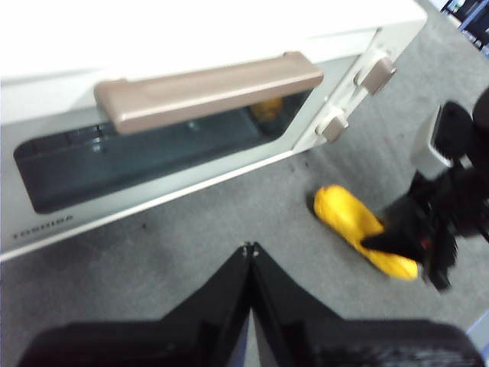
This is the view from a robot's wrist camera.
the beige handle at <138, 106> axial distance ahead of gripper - 61 mm.
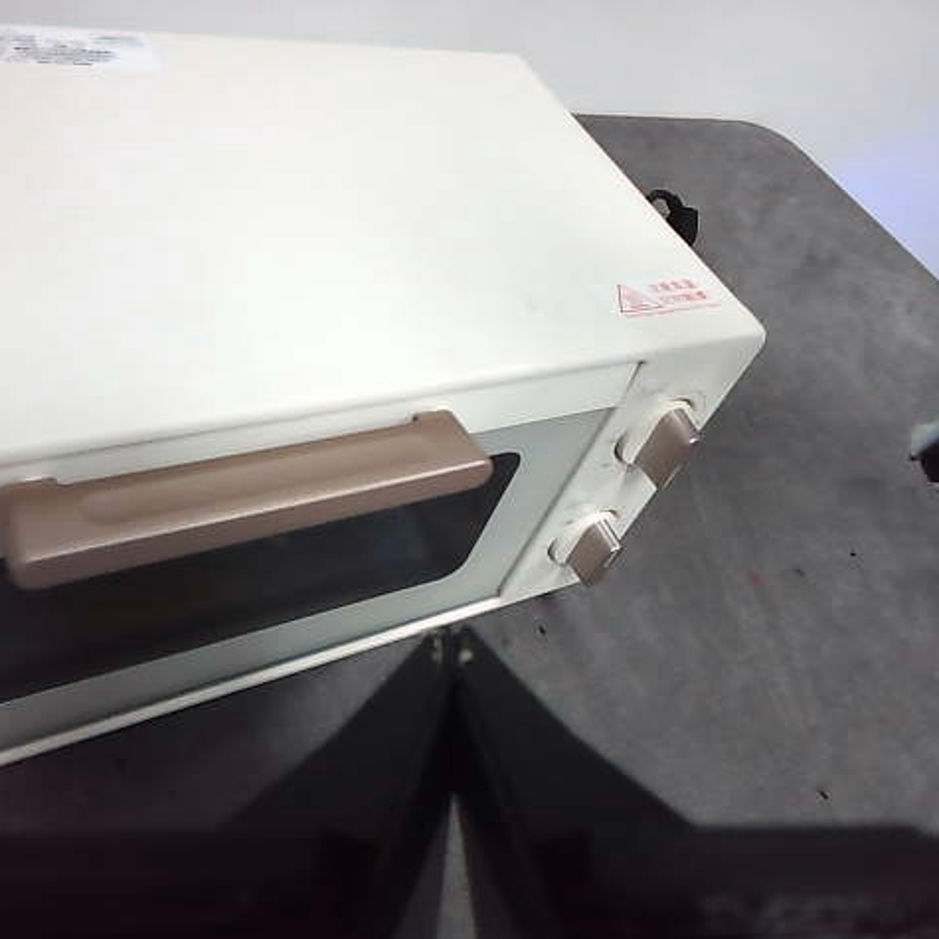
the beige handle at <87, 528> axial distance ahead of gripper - 97 mm.
